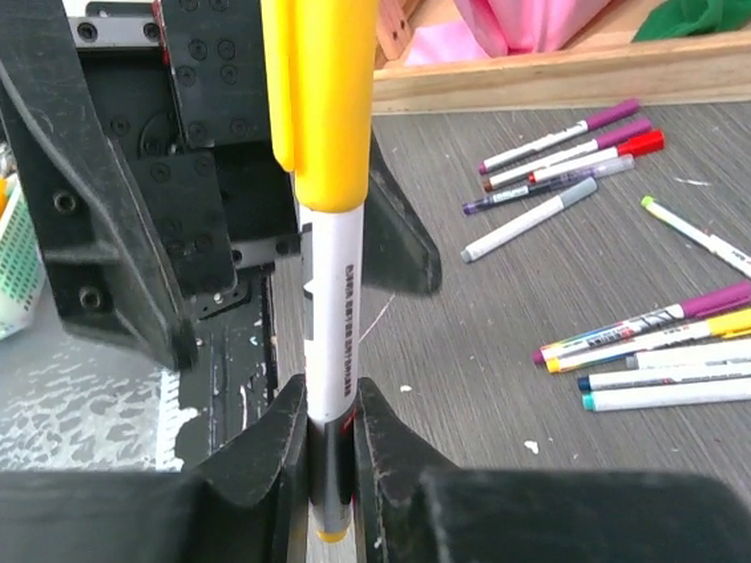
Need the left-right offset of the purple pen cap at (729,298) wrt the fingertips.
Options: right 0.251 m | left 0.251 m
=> right 0.251 m
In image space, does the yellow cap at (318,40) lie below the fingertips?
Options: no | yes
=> no
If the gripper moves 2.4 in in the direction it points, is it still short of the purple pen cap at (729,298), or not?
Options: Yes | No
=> Yes
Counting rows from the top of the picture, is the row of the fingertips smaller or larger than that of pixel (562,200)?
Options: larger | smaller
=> larger
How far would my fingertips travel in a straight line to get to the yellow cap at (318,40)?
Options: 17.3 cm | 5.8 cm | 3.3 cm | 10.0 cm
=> 10.0 cm
